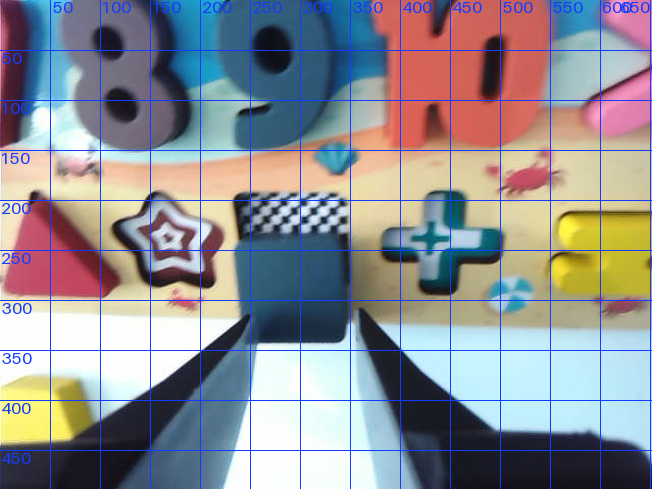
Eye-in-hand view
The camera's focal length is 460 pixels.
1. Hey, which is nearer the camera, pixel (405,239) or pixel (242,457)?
pixel (405,239)
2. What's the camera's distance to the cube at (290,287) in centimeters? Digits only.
14.0
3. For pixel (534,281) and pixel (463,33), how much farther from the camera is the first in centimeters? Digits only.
3.8
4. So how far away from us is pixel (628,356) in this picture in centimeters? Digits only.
16.2
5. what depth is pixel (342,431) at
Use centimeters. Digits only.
18.2
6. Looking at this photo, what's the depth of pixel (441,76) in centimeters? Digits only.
11.7
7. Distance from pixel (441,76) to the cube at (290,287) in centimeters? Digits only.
7.2
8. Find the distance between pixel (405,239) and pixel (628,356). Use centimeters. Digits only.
8.9
